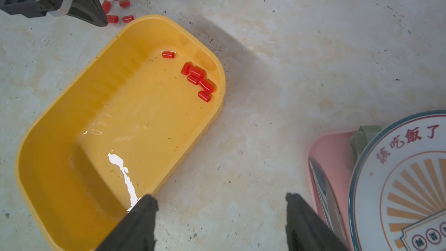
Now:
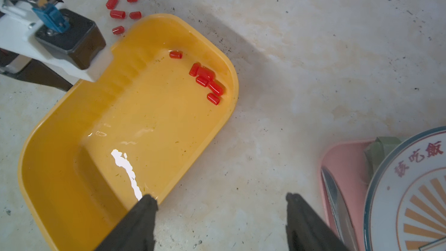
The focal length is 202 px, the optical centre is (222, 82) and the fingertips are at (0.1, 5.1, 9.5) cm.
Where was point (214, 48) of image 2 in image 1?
[204, 47]
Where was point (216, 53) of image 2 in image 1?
[205, 52]
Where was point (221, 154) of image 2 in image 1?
[213, 150]
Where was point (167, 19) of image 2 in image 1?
[158, 21]
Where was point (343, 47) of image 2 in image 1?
[328, 43]
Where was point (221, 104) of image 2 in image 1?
[211, 101]
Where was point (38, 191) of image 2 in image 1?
[35, 190]
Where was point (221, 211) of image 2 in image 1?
[215, 205]
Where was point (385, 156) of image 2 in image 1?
[367, 143]
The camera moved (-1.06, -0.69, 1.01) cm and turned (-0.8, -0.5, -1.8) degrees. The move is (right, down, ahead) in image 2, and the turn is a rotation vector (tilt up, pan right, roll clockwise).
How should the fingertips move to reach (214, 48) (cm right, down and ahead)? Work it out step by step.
Same point in image 1: (204, 47)
Lens distortion: small
Without the rotation = (204, 47) rotated by (0.8, 0.5, 1.8) degrees = (207, 44)
Parallax in x = 207 - 214 = -7 px, too small to triangulate
Depth: about 23.3 cm
Right of the camera: about -0.8 cm
Down from the camera: about -3.7 cm
Offset = (right, down, depth) - fingertips = (-0.8, -3.7, 23.3) - (0.1, 5.1, 9.5) = (-0.9, -8.8, 13.8) cm
Between the fingers? no
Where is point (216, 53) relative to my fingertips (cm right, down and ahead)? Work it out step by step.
Same point in image 1: (205, 52)
Lens distortion: small
Without the rotation = (205, 52) rotated by (0.8, 0.5, 1.8) degrees = (208, 49)
Parallax in x = 208 - 216 = -8 px, too small to triangulate
Depth: about 23.3 cm
Right of the camera: about -0.6 cm
Down from the camera: about -3.1 cm
Offset = (right, down, depth) - fingertips = (-0.6, -3.1, 23.3) - (0.1, 5.1, 9.5) = (-0.7, -8.2, 13.8) cm
Between the fingers? no
